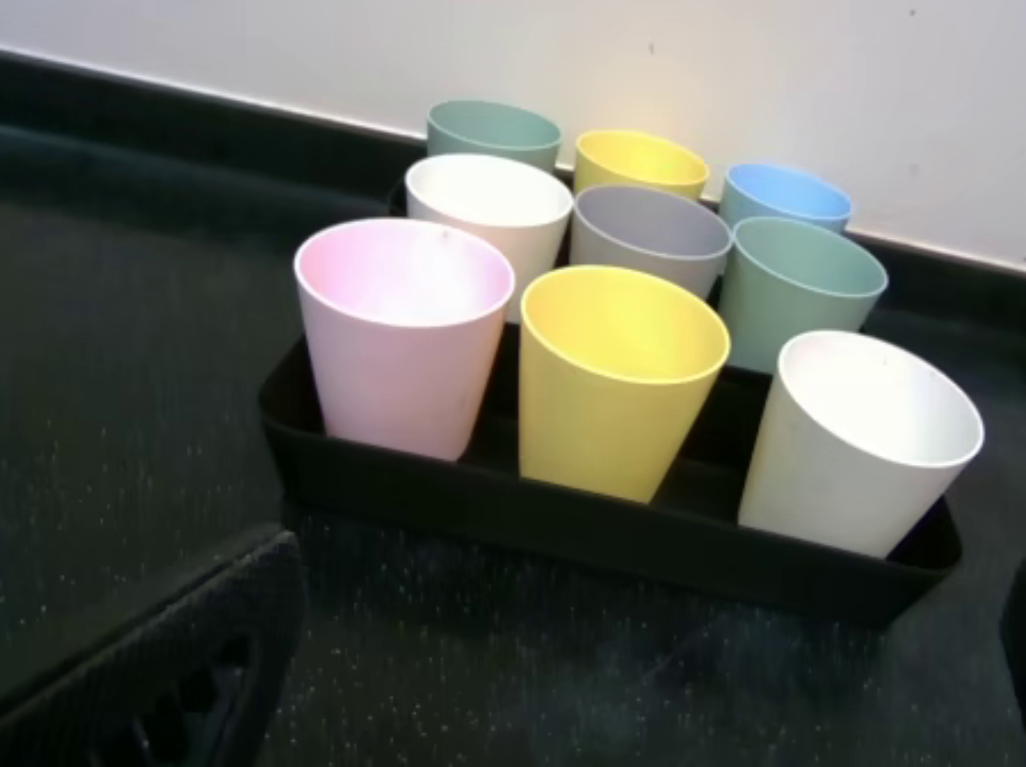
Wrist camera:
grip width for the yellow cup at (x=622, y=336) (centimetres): 7
